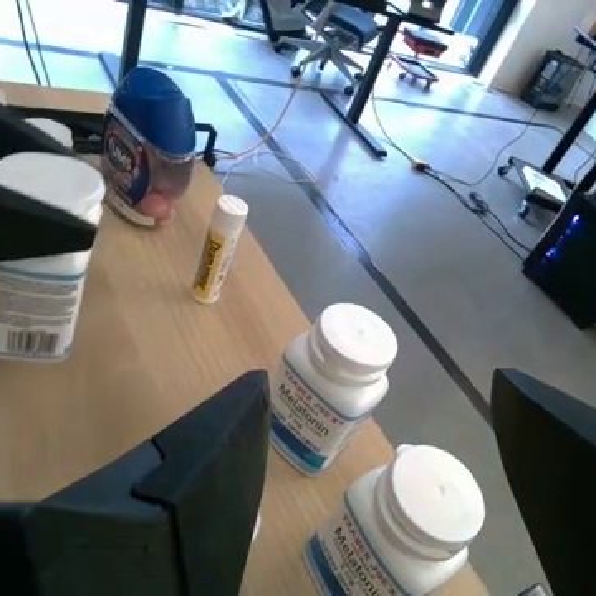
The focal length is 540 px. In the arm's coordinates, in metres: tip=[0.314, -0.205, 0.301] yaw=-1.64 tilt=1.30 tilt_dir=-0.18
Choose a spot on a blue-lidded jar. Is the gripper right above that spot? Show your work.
Blue-lidded jar: pixel (151, 136)
Going straight down, the gripper lands: below the image
Offset right in the image: about -0.101 m
Offset up in the image: about 0.243 m
Image right, in the arm's axes = (cos(yaw), sin(yaw)) = (cos(-1.64), sin(-1.64)) = (-0.069, -0.998)
Image up, in the arm's axes = (-sin(yaw), cos(yaw)) = (0.998, -0.069)
Move = offset right * image right + offset up * image up = -0.101 * (-0.069, -0.998) + 0.243 * (0.998, -0.069) = (0.249, 0.084) m
New position = tip + move = (0.314, -0.205) + (0.249, 0.084) = (0.563, -0.121) m
Length of the move = sqrt(0.249^2 + 0.084^2) = 0.263 m
Lined up (within 0.02 m)? 0.263 >= 0.02, so no
